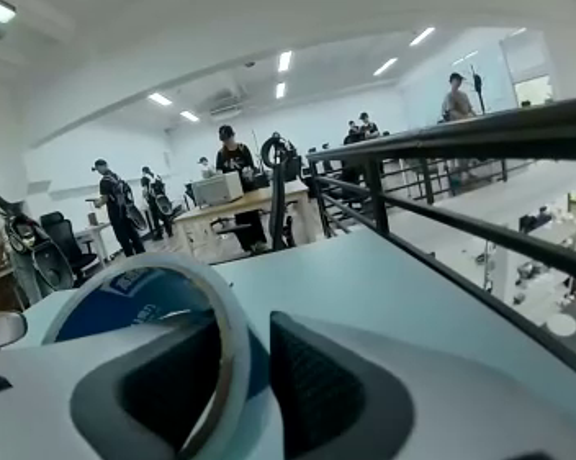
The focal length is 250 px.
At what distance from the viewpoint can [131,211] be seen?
10.679ft

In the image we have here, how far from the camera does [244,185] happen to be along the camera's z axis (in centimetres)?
263.0

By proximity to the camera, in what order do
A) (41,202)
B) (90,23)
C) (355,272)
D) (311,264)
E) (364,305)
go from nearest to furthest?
(364,305)
(355,272)
(311,264)
(90,23)
(41,202)

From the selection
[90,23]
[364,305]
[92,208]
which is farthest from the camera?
[92,208]

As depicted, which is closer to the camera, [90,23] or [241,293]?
[241,293]

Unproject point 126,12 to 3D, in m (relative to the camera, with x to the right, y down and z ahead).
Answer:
(-1.755, -2.459, 1.783)

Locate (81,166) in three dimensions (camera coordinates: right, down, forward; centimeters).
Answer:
(-362.8, -105.1, 334.7)

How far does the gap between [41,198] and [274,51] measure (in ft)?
12.571

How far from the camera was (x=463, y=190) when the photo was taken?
3.036 metres

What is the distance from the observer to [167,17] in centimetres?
187.9

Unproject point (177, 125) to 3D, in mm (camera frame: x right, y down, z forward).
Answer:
(-2495, -2386, 4961)

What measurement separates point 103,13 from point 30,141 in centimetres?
202.3

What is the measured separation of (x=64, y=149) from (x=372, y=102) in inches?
236.38

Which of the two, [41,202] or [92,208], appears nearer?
[41,202]

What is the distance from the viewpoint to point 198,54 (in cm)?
205.2

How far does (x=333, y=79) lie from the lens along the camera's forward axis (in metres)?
4.612

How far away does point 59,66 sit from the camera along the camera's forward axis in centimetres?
188.2

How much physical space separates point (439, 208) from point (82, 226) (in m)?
4.786

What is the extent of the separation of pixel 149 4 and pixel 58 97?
5.480 feet

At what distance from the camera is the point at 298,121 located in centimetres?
500.9

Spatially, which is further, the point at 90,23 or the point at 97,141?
the point at 97,141

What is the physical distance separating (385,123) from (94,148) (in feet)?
19.657

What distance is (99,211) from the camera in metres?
3.718
